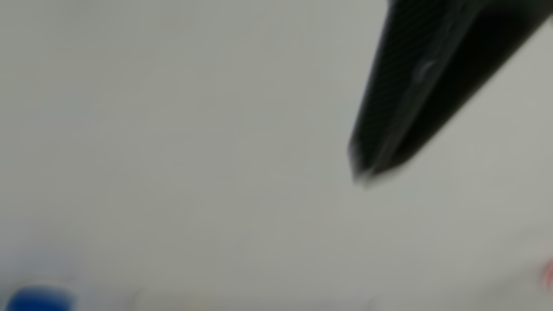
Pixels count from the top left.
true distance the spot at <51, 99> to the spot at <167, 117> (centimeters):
7
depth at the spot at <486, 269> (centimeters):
49
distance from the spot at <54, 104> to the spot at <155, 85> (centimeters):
6
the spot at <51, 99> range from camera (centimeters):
29
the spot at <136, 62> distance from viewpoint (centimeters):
27
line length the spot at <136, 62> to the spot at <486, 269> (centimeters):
36
